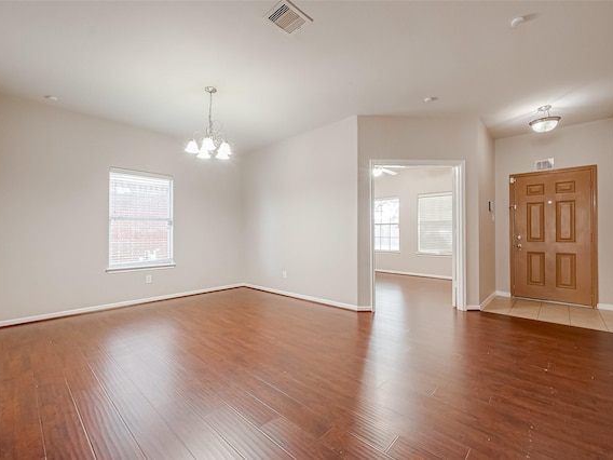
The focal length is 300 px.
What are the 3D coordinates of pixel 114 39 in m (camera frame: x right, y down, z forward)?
(-1.65, -1.64, 2.58)

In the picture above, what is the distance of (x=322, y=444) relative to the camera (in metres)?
1.62

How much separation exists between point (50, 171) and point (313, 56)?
12.3ft

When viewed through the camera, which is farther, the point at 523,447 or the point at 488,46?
the point at 488,46

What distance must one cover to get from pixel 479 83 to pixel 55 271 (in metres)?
5.73

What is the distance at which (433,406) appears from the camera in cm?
197

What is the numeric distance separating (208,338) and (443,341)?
248 cm

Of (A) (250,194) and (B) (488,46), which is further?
(A) (250,194)

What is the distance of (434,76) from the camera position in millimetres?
3179

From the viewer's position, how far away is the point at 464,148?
435cm

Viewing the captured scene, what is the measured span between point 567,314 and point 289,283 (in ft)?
13.4

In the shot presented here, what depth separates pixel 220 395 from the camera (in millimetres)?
2109

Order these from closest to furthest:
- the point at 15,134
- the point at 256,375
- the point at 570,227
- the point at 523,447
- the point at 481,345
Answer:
1. the point at 523,447
2. the point at 256,375
3. the point at 481,345
4. the point at 15,134
5. the point at 570,227

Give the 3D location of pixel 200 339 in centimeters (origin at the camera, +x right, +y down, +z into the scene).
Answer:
(-114, 117, 321)

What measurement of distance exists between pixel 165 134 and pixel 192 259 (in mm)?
2216

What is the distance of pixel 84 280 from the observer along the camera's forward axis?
4.22 m

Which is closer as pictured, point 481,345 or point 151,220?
point 481,345

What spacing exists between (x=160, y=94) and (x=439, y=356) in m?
4.19

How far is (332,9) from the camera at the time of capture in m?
2.23

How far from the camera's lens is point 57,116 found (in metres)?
4.02

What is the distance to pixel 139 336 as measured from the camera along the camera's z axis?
331 cm

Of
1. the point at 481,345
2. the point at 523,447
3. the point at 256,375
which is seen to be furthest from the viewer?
the point at 481,345

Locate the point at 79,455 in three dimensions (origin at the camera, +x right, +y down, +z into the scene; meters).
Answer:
(-1.17, 1.16, 1.55)
